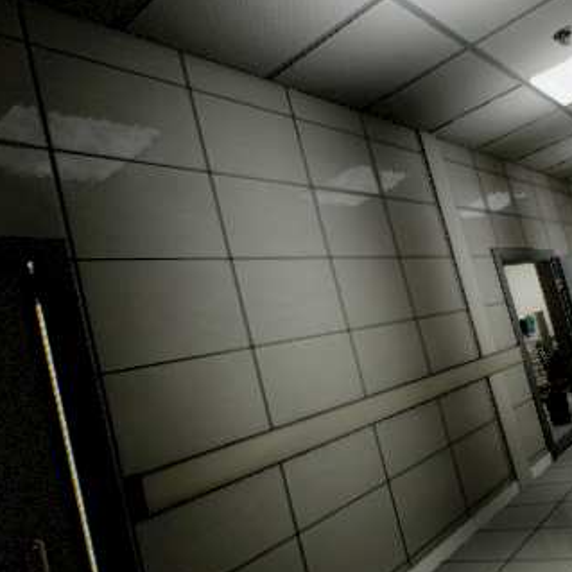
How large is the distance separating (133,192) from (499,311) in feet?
12.2

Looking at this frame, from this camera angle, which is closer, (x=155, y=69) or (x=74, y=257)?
(x=74, y=257)

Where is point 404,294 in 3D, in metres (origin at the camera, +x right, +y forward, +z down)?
(0.91, 4.22, 0.07)

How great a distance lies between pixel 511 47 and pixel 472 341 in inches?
91.9

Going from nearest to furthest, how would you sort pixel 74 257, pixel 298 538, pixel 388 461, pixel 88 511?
pixel 88 511
pixel 74 257
pixel 298 538
pixel 388 461

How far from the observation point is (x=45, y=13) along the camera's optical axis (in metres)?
2.87

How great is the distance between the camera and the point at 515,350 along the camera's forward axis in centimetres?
517

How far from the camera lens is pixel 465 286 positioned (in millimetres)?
4877

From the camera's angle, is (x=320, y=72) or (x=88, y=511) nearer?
(x=88, y=511)

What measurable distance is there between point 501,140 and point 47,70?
4498 mm

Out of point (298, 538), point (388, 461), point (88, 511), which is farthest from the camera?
point (388, 461)

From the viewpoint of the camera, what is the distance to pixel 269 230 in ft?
11.3

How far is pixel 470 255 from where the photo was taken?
17.0 feet

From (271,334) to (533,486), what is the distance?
2.94 meters

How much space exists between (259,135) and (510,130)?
3.15 metres

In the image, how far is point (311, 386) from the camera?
329 centimetres

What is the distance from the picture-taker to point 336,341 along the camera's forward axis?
355 centimetres

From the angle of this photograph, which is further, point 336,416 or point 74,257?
point 336,416

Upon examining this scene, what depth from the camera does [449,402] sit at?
4220 millimetres

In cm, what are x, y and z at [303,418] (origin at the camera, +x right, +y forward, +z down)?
(12, 311, 72)

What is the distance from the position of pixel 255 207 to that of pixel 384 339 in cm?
127

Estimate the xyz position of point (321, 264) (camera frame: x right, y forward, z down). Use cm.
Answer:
(25, 367, -13)

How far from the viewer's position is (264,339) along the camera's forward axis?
316 cm
